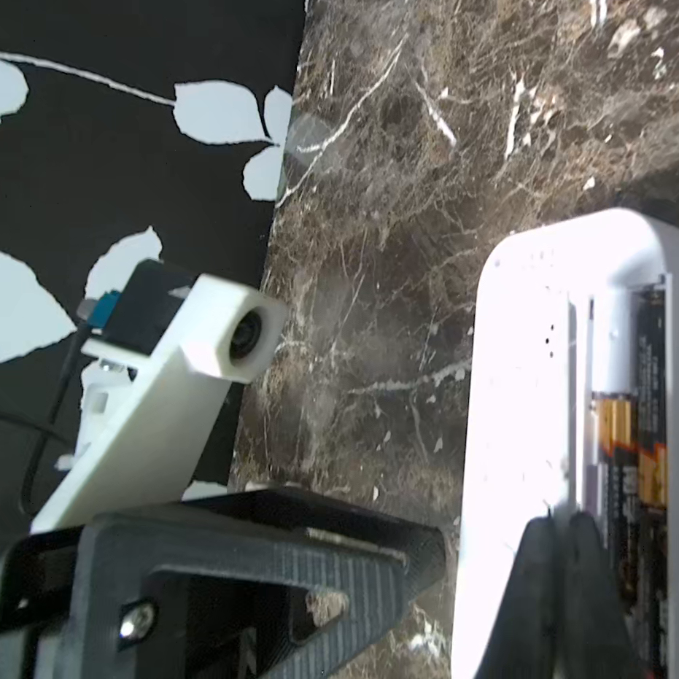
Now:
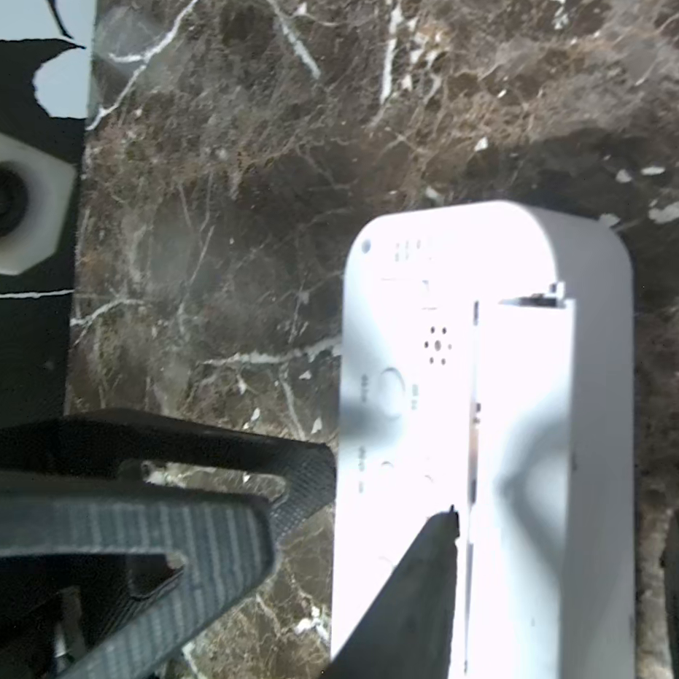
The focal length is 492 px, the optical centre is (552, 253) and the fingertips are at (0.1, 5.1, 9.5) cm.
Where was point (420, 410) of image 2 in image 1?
[533, 404]
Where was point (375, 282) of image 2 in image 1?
[502, 293]
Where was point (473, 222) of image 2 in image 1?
[591, 227]
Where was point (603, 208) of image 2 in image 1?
out of view
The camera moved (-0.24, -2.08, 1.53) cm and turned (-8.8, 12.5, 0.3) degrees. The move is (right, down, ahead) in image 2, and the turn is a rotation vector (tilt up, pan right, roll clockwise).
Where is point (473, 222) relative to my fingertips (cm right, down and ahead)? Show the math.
Match in image 1: (591, 227)
Lens distortion: small
Corrected for the turn = (591, 227) rotated by (8.8, -12.5, -0.3) degrees = (482, 149)
Parallax in y = 149 − 222 = -73 px
Pixels from centre = 149 − 253 = -104 px
Depth = (focal length × move down − pixels from centre × move ahead) ÷ parallax = (492 × (-2.08) − (-104) × 1.53) ÷ (-73) = (-1023.36 − (-159.12)) ÷ (-73) = -864.24 ÷ (-73) = 11.8 cm
Right of the camera = (x − centre x) × depth ÷ focal length = (473 − 552) × 11.8 ÷ 492 = -1.9 cm
Down from the camera = (y − centre y) × depth ÷ focal length = (222 − 253) × 11.8 ÷ 492 = -0.7 cm
From the fingertips = (right, down, depth) − fingertips = (-1.9, -0.7, 11.8) − (0.1, 5.1, 9.5) = (-2.0, -5.8, 2.3) cm
Would closing now pinch that exact spot? no
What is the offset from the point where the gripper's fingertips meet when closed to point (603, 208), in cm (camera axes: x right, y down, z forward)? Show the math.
Match in image 1: out of view, so can't triangulate
Estimated depth ≈ 15.3 cm
Right of the camera = (x − centre x) × depth ÷ focal length = (603 − 552) × 15.3 ÷ 492 = 1.6 cm
Down from the camera = (y − centre y) × depth ÷ focal length = (208 − 253) × 15.3 ÷ 492 = -1.4 cm
From the fingertips = (right, down, depth) − fingertips = (1.6, -1.4, 15.3) − (0.1, 5.1, 9.5) = (1.5, -6.5, 5.8) cm
Would closing now pinch that exact spot? no
